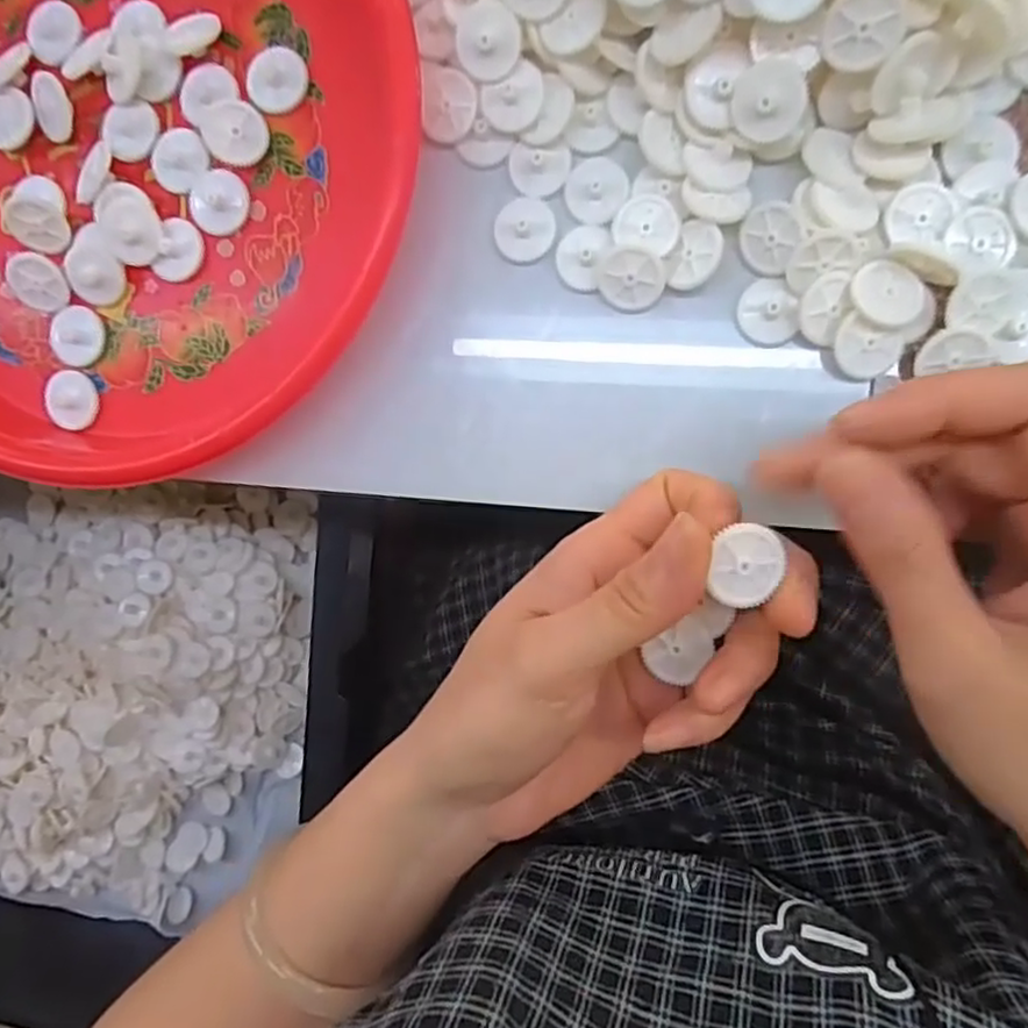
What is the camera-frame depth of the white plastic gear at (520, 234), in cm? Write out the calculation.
Edges: (524, 196), (524, 264)
Actual size across the line of sight ≈ 2.3 cm
Apparent size = 264 - 196 = 68 px
Focal length ≈ 760 px
Distance = focal length · actual size / apparent size = 760 · 2.3 / 68 = 25.7 cm
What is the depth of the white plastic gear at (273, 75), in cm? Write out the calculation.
Edges: (277, 45), (277, 114)
Actual size across the line of sight ≈ 2.4 cm
Apparent size = 114 - 45 = 69 px
Distance = focal length · actual size / apparent size = 760 · 2.4 / 69 = 26.4 cm
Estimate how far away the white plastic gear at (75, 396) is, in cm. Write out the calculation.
Edges: (71, 369), (71, 431)
Actual size across the line of sight ≈ 2.4 cm
Apparent size = 431 - 369 = 62 px
Distance = focal length · actual size / apparent size = 760 · 2.4 / 62 = 29.4 cm
